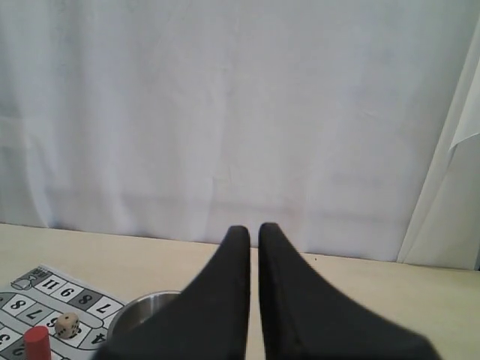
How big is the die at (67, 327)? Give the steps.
True size ~ 4.1 cm
Edge pixels: (67, 313), (67, 338)
Apparent size = 338 - 313 = 25 px
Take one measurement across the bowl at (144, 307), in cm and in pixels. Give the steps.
True size ~ 12.2 cm
Edge pixels: (107, 334), (164, 291)
Apparent size = sqrt((164 - 107)**2 + (334 - 291)**2) = 71 px
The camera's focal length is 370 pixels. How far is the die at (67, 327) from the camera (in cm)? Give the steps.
Distance = focal length * true size / apparent size = 370 * 4.1 / 25 = 60.7 cm
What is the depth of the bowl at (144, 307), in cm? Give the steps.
Distance = focal length * true size / apparent size = 370 * 12.2 / 71 = 63.6 cm
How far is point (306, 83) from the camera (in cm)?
79.3
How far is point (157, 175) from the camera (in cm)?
89.1
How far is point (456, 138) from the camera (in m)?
0.737
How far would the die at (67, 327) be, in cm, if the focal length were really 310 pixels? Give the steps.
Distance = focal length * true size / apparent size = 310 * 4.1 / 25 = 50.8 cm
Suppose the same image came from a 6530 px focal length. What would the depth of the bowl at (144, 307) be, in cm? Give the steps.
Distance = focal length * true size / apparent size = 6530 * 12.2 / 71 = 1122.1 cm
